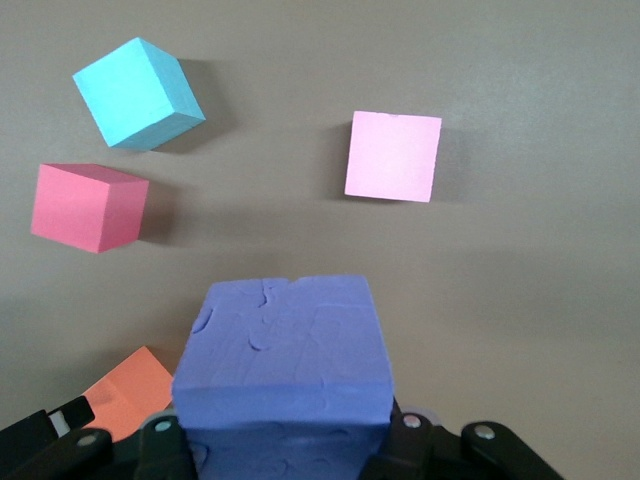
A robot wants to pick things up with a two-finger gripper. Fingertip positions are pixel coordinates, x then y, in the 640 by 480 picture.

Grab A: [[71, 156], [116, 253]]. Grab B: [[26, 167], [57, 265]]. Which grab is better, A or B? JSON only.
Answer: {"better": "A", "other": "slips"}

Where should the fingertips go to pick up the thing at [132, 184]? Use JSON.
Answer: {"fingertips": [[81, 154], [107, 254]]}

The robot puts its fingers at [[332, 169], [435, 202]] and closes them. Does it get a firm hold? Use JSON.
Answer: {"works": true}

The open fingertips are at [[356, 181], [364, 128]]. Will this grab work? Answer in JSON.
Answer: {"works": false, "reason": "too_narrow"}

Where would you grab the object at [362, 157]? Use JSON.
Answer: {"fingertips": [[336, 152], [442, 164]]}

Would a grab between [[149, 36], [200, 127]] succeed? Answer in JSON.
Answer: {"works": true}

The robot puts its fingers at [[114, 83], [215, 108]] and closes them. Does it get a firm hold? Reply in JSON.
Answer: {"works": false, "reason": "finger_hits_object"}

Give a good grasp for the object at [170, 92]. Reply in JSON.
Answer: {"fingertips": [[164, 38], [164, 150]]}

